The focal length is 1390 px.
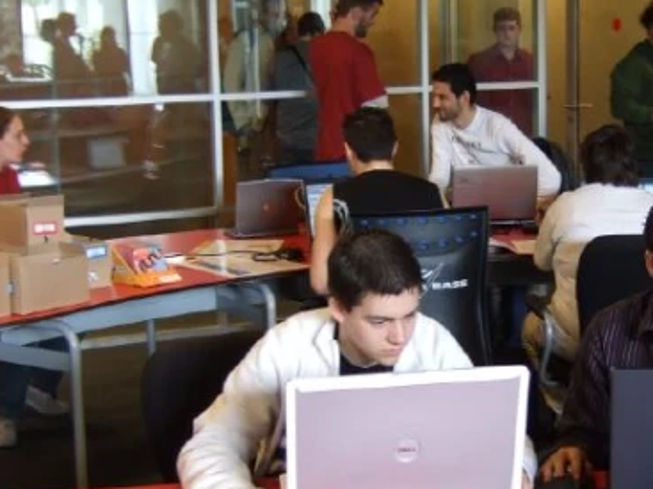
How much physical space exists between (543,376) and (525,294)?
0.86 metres

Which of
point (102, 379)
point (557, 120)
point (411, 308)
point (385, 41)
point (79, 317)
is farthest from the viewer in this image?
point (557, 120)

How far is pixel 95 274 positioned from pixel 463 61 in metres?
3.69

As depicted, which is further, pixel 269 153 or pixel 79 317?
pixel 269 153

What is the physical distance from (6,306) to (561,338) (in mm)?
1776

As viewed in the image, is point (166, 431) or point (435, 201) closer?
point (166, 431)

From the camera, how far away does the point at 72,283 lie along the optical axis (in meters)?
4.61

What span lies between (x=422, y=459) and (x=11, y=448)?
3.49 m

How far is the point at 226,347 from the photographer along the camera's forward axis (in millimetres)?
3012

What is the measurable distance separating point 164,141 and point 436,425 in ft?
17.3

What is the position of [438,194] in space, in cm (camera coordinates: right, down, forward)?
(38, -17, 477)

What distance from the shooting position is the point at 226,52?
733 cm

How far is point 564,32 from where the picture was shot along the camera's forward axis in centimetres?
902

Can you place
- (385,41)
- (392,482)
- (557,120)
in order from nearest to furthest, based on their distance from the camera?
(392,482)
(385,41)
(557,120)

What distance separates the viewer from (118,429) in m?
5.72

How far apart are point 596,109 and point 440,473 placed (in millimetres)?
6860

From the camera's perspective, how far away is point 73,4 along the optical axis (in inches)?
277

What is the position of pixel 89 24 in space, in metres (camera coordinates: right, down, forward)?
(-1.18, -1.11, 7.09)

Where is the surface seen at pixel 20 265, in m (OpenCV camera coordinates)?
(-0.96, 0.07, 4.50)

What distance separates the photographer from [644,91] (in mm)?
7399

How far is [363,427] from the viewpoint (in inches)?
86.3

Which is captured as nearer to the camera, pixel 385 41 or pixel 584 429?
pixel 584 429

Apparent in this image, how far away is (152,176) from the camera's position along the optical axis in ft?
24.0
